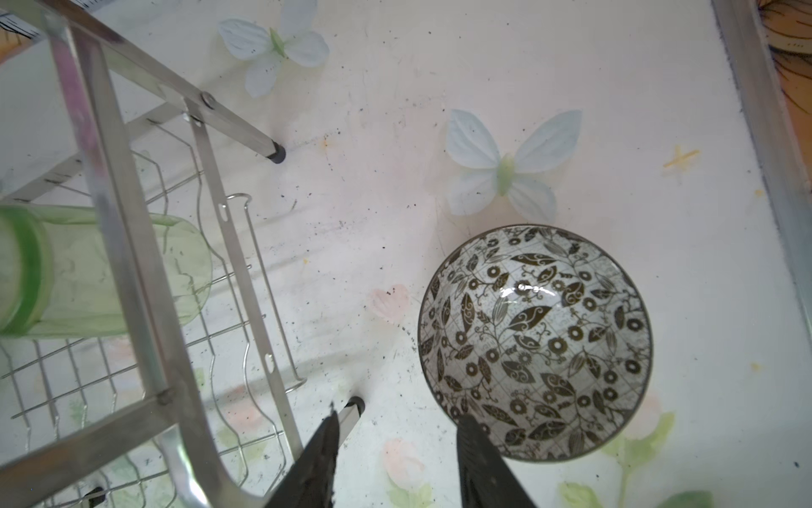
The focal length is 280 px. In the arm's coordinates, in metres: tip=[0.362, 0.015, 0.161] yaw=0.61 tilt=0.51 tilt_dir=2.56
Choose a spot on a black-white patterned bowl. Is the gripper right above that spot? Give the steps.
Black-white patterned bowl: pixel (536, 343)
Spot straight below the gripper: (420, 363)
Error right in the image ≈ 0.075 m
Error up in the image ≈ 0.004 m
Image right, in the arm's axes = (cos(yaw), sin(yaw)) = (cos(0.61), sin(0.61)) = (0.820, 0.573)
Image up, in the arm's axes = (-sin(yaw), cos(yaw)) = (-0.573, 0.820)
Move = error right × image right + error up × image up = 0.075 × (0.820, 0.573) + 0.004 × (-0.573, 0.820) = (0.059, 0.046) m
New position = tip + move = (0.362, 0.015) + (0.059, 0.046) = (0.421, 0.061) m
Length of the move = √(0.059² + 0.046²) = 0.075 m
Lined up (within 0.02 m)? 0.075 ≥ 0.02, so no
